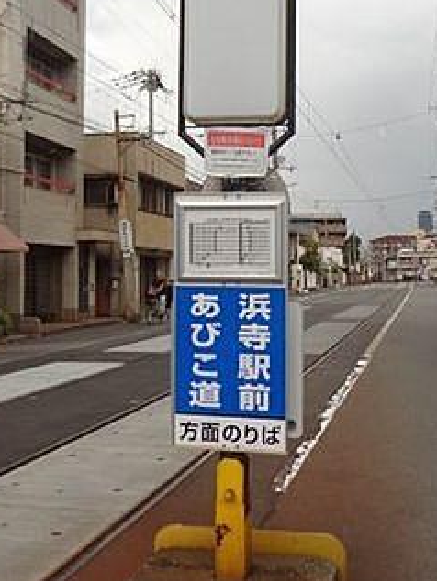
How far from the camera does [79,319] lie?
125ft

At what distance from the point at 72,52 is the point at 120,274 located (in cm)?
987

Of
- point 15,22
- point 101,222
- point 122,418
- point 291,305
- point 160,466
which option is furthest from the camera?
point 101,222

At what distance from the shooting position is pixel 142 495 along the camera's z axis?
25.5 feet

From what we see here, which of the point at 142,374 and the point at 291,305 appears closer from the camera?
the point at 291,305

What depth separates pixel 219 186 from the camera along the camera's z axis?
508cm

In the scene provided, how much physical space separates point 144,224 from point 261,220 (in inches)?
1518

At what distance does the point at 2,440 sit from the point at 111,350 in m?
12.3

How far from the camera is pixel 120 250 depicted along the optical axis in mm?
40391

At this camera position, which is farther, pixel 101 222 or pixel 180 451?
pixel 101 222

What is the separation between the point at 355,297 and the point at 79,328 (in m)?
33.6

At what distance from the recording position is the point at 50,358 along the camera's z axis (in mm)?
20969

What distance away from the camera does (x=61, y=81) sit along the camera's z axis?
37.4m

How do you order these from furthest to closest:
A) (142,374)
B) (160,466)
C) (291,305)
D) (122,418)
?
(142,374)
(122,418)
(160,466)
(291,305)

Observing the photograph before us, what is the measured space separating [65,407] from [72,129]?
83.9 feet

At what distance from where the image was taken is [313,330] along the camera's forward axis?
28320mm

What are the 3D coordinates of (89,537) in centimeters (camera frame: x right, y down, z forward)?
(-84, 161, 652)

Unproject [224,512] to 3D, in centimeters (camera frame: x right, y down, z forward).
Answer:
(3, 108, 487)

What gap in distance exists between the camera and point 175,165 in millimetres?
47536

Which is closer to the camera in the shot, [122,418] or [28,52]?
[122,418]

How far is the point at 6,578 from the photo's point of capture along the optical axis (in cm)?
572

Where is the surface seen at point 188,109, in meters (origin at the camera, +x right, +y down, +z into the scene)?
(-0.16, -0.94, 4.98)

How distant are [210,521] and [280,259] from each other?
283 centimetres
